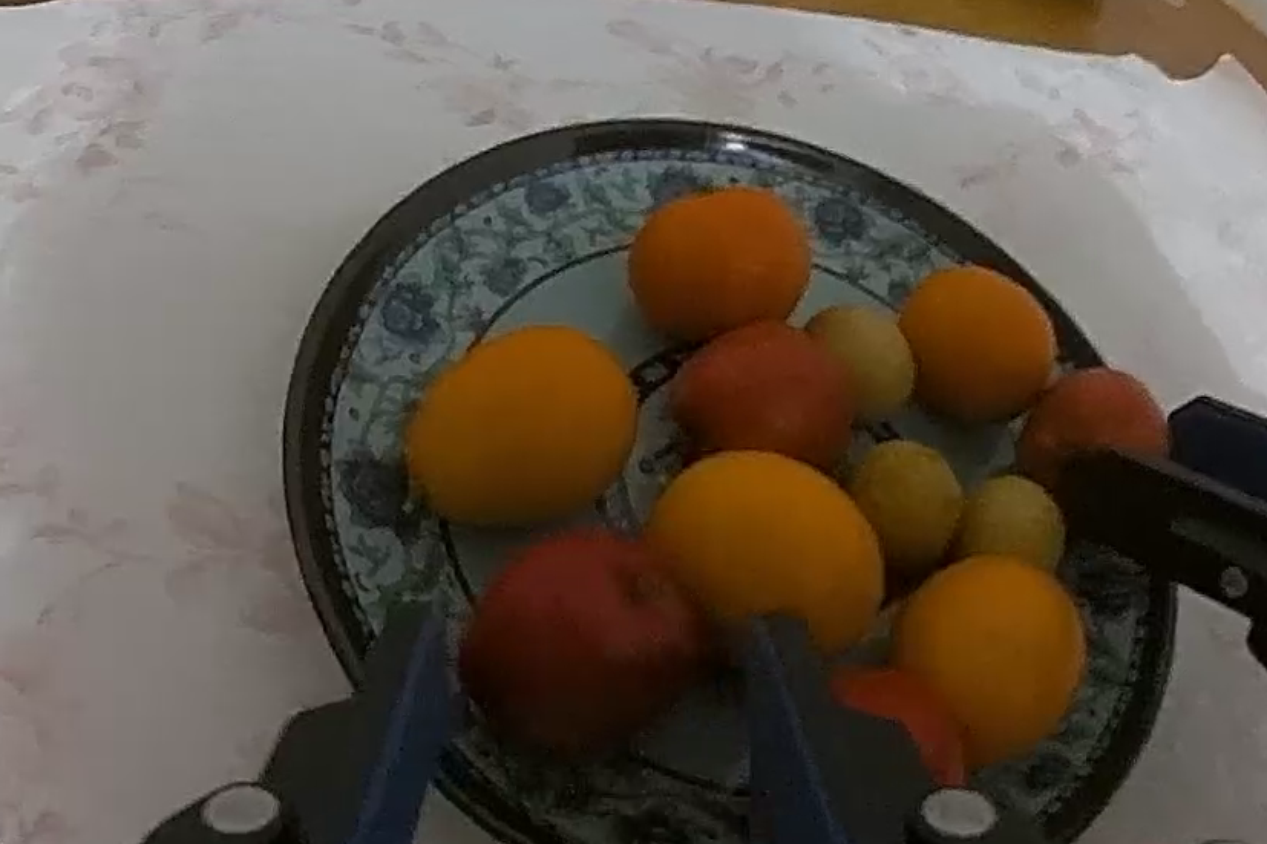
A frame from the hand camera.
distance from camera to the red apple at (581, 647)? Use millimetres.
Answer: 113 millimetres
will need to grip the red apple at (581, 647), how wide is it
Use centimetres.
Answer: 3.1 centimetres
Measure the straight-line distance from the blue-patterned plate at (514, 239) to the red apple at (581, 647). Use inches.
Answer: 4.2 inches
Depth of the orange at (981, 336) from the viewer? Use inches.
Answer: 6.9 inches
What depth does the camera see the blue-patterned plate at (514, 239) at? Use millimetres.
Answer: 196 millimetres
